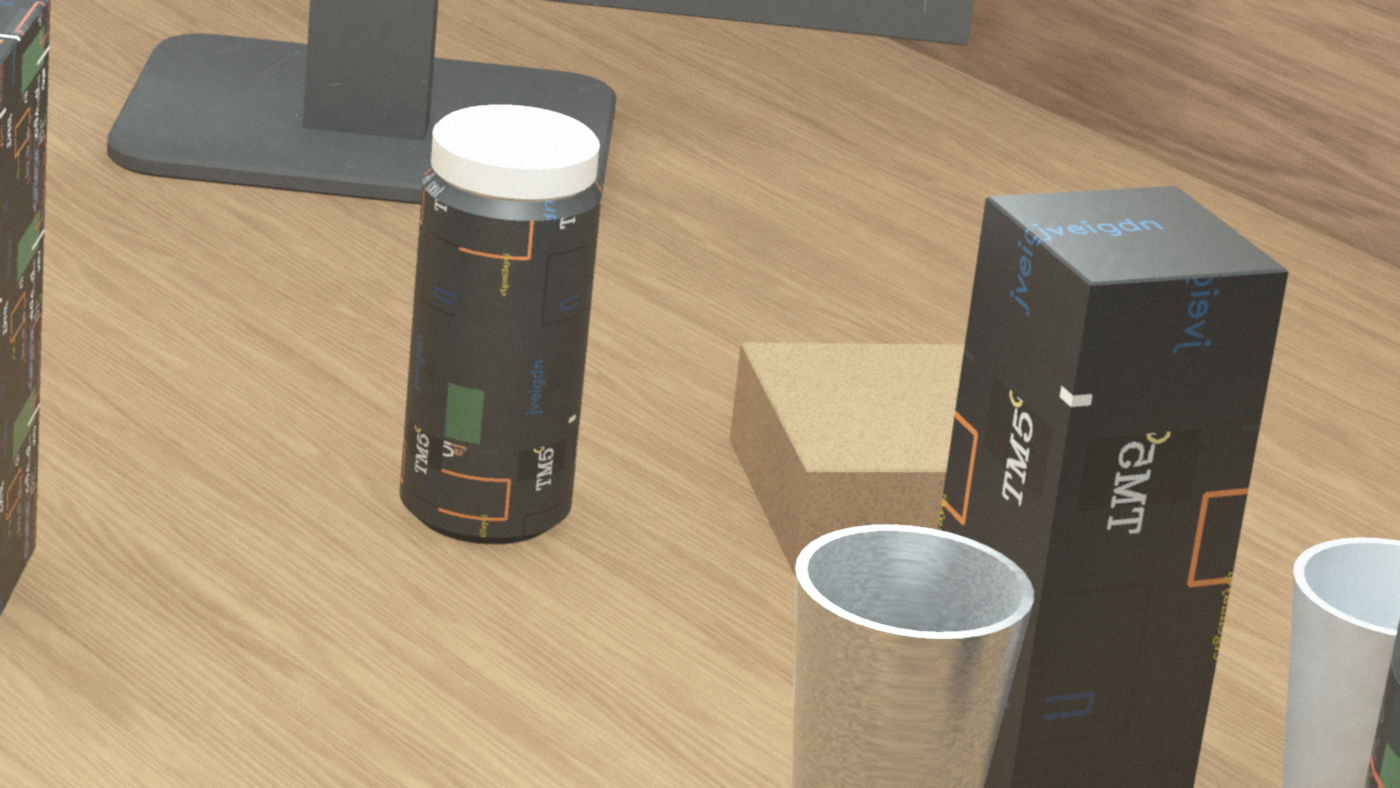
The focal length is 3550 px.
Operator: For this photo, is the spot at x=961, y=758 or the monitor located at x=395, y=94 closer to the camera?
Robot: the spot at x=961, y=758
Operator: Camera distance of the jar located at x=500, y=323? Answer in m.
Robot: 1.222 meters
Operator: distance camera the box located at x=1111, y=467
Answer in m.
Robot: 1.063 meters
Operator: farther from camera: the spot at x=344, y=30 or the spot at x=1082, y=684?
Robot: the spot at x=344, y=30
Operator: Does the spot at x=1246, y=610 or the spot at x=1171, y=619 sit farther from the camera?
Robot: the spot at x=1246, y=610
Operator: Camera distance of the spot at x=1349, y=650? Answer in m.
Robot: 1.096 meters
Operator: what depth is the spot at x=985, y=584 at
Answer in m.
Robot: 1.049 meters
